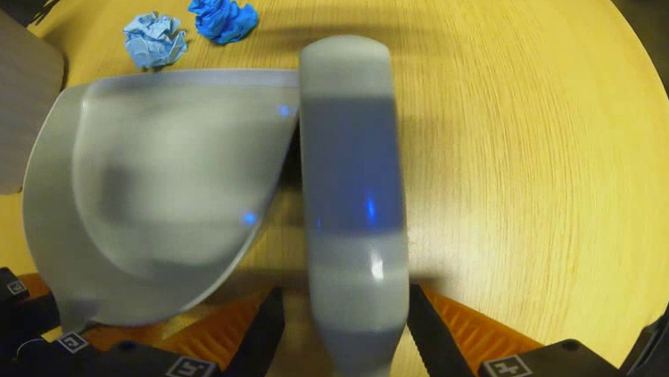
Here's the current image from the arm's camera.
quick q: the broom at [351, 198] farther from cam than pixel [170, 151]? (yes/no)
no
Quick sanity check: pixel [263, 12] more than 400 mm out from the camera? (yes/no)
no
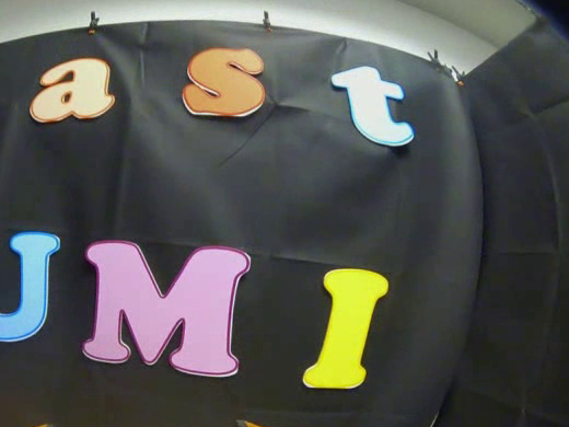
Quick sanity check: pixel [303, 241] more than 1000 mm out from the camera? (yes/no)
no
